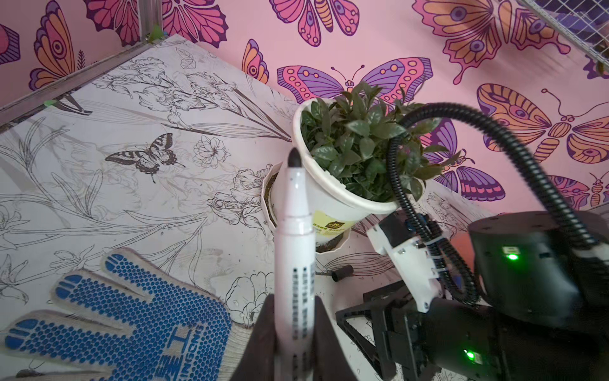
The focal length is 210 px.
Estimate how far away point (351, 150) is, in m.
0.222
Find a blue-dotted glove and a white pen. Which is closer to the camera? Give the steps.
Blue-dotted glove: at (157, 330), depth ≈ 20.8 cm
White pen: at (295, 233), depth ≈ 6.4 cm
Depths: 6.4 < 20.8
Closer to the camera: white pen
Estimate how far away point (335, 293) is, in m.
0.306
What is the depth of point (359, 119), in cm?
21.5
